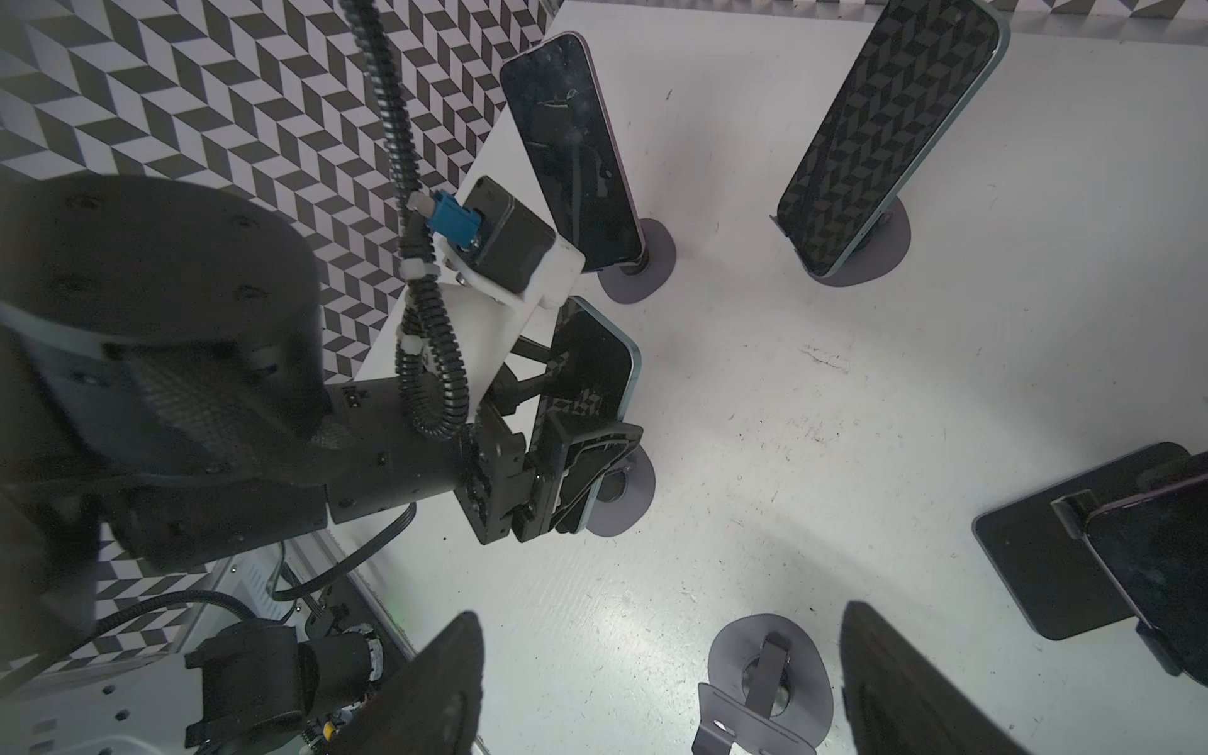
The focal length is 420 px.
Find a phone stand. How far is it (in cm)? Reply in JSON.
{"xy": [631, 281], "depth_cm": 41.9}
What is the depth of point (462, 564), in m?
0.416
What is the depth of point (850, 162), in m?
0.270
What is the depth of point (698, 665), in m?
0.315
